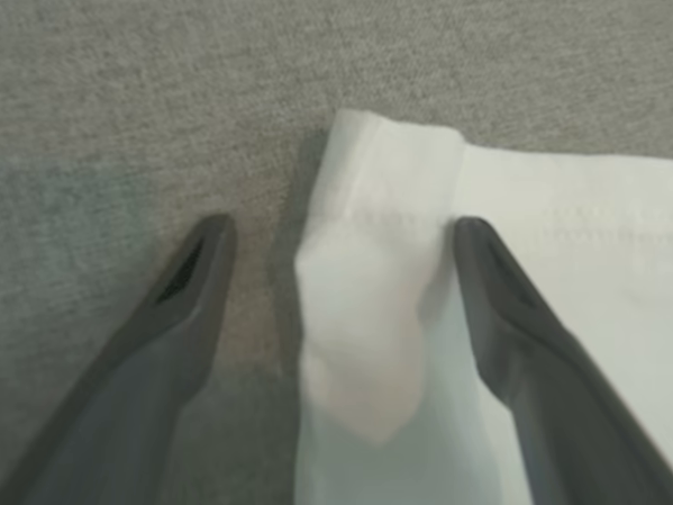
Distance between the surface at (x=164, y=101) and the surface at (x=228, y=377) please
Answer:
From the surface at (x=164, y=101) to the surface at (x=228, y=377) it is 52 mm.
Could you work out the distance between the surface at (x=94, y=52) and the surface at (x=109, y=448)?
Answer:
The distance separating the surface at (x=94, y=52) and the surface at (x=109, y=448) is roughly 68 mm.
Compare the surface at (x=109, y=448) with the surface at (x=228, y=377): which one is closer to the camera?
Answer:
Between the surface at (x=228, y=377) and the surface at (x=109, y=448), the nearer to the camera turns out to be the surface at (x=109, y=448).
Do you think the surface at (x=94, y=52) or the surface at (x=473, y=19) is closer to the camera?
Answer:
The surface at (x=94, y=52) and the surface at (x=473, y=19) differ in depth, and the closer of them is the surface at (x=94, y=52).
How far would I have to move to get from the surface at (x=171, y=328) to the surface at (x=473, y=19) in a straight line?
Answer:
distance from the surface at (x=171, y=328) to the surface at (x=473, y=19) is roughly 92 mm
